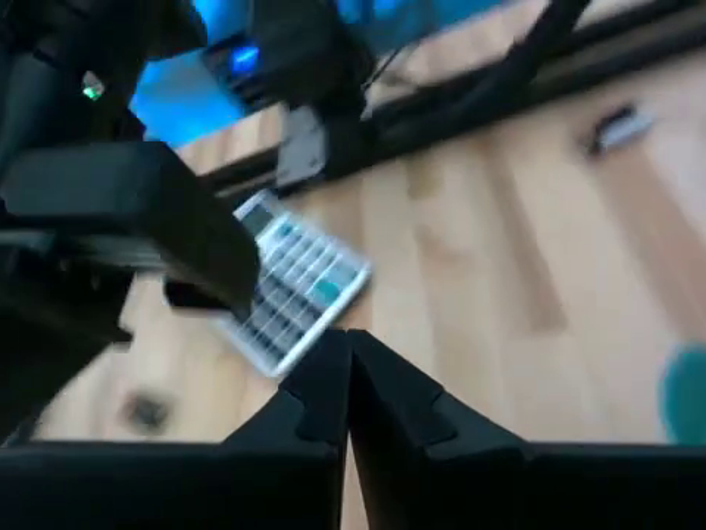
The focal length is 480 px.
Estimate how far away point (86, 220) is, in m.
0.094
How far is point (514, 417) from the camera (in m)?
0.290
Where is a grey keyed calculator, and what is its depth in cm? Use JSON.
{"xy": [290, 280], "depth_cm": 42.3}
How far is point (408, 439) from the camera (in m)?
0.061
